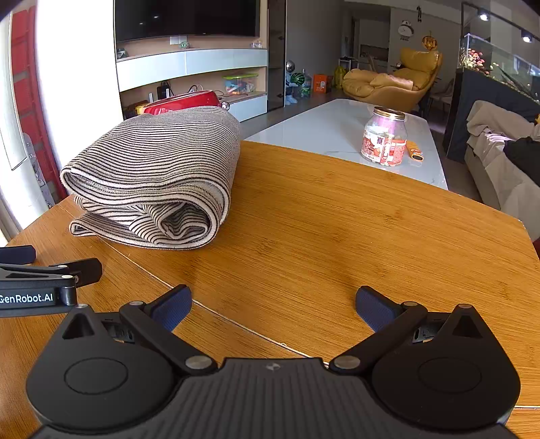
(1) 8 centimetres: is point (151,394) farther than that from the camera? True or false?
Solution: false
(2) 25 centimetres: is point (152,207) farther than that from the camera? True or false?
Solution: false
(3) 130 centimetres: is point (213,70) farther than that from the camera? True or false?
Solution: true
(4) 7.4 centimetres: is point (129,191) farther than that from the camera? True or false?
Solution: true
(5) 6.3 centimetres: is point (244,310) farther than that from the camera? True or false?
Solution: true
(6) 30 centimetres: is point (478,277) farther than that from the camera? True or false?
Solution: false
